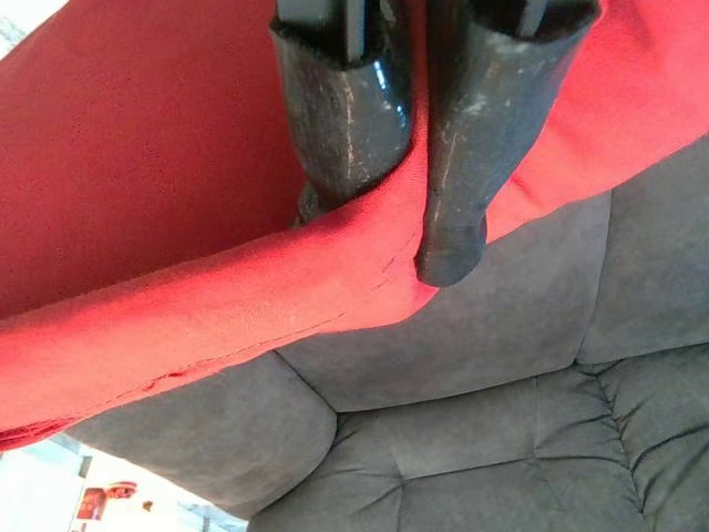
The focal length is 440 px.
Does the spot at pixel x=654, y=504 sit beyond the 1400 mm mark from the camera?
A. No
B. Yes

A

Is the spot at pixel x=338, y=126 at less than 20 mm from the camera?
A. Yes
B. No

B

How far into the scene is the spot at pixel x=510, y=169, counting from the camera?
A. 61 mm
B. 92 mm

A

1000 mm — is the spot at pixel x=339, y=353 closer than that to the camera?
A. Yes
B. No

A

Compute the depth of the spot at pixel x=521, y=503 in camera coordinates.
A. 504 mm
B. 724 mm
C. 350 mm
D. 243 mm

B

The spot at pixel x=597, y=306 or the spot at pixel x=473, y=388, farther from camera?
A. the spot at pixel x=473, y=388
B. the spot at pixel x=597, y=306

A

